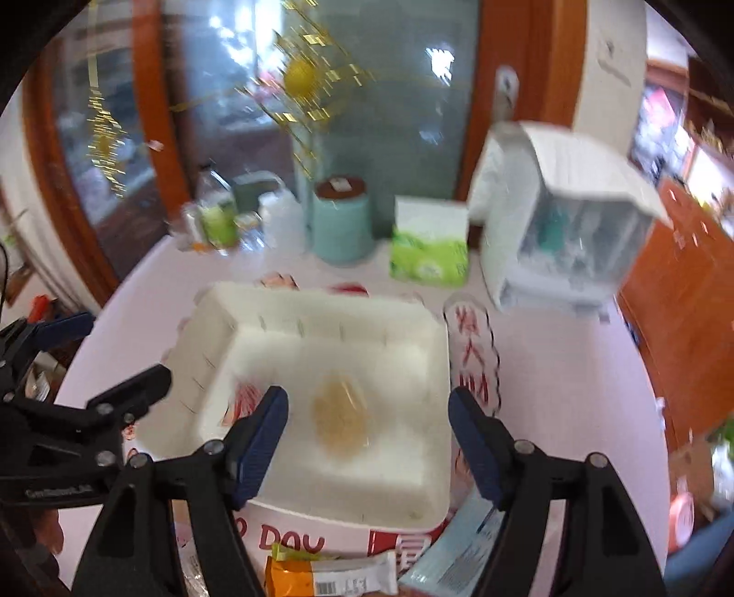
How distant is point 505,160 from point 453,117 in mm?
132

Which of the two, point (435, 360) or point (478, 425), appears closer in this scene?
point (478, 425)

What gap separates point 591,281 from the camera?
33.3 centimetres

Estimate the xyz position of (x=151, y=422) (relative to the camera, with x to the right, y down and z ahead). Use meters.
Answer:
(-0.239, 0.117, 0.225)

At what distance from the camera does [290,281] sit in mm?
474

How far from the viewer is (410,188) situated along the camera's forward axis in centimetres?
50.9

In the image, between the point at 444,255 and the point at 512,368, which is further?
the point at 444,255

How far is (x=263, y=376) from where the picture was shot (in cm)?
34.9

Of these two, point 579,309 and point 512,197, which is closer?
point 512,197

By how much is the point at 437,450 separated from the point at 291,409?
0.181 metres

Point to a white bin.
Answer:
(431, 482)

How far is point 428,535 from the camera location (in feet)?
0.745

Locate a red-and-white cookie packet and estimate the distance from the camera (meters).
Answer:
[243, 399], 0.326 meters

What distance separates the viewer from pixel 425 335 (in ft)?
1.174

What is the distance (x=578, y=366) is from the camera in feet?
1.195

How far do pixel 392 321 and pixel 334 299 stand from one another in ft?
0.256

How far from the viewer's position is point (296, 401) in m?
0.330

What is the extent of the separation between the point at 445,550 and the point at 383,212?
0.573 metres

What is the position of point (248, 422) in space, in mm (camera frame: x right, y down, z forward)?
(-42, 37, 87)
